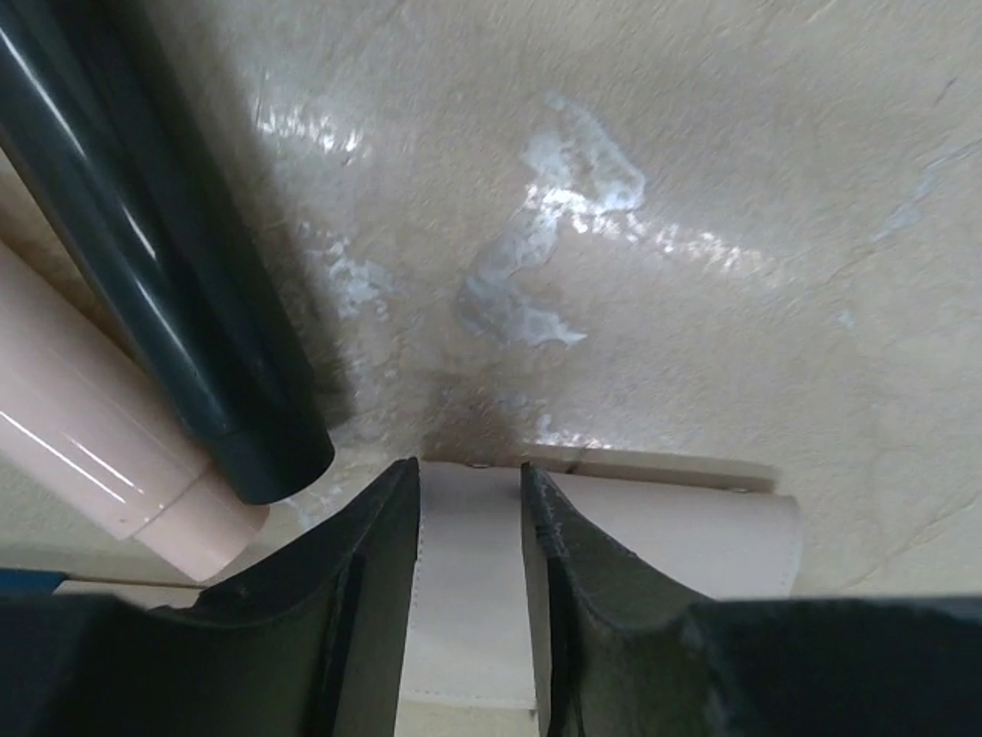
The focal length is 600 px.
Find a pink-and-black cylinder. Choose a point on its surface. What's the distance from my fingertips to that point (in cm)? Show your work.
Where the fingertips would meet: pixel (467, 472), depth ≈ 14.8 cm
Pink-and-black cylinder: pixel (169, 323), depth ≈ 11.1 cm
Forward = object depth − fingertip depth = 11.1 − 14.8 = -3.7 cm
Right of the fingertips ≈ -5.4 cm
Down from the fingertips ≈ -3.4 cm
Total distance = √(forward² + right² + down²) = √((-3.7)² + (-5.4)² + (-3.4)²) = 7.4 cm
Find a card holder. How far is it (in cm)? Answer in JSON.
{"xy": [675, 538], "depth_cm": 16.1}
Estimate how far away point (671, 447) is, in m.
0.164
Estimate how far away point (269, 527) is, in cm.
16.7
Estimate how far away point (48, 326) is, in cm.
11.8
